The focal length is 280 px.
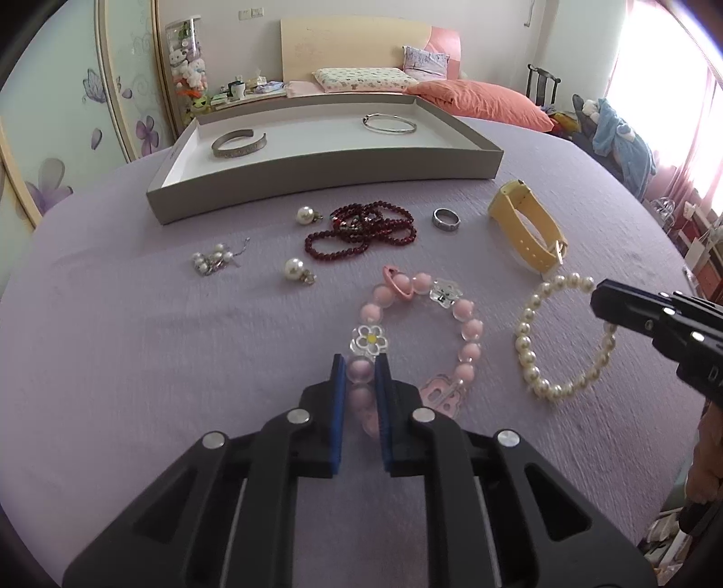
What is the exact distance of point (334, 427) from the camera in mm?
76

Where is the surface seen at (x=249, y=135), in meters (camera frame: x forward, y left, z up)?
(0.281, 0.136, 0.197)

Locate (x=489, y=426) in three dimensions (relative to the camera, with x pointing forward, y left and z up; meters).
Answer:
(0.114, -0.063, -0.064)

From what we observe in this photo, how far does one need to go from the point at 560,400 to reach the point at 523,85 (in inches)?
136.58

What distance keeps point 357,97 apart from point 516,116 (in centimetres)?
119.6

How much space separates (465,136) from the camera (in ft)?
0.889

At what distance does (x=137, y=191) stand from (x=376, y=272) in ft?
0.941

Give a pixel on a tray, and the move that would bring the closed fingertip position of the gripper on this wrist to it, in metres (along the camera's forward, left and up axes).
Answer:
(326, 181), offset (0.077, 0.027, 0.125)

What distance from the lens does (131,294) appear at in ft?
0.475

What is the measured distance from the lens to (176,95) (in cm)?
122.1

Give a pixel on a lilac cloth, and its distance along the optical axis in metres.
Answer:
(136,344), 0.125 metres

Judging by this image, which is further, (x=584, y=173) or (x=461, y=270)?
(x=584, y=173)

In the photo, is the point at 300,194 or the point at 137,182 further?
the point at 137,182

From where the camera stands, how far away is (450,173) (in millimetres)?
231

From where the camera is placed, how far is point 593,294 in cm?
11.0

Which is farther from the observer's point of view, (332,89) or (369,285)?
(332,89)

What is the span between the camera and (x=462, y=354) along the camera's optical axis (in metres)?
0.133

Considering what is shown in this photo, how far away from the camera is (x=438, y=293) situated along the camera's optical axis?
15.4 cm
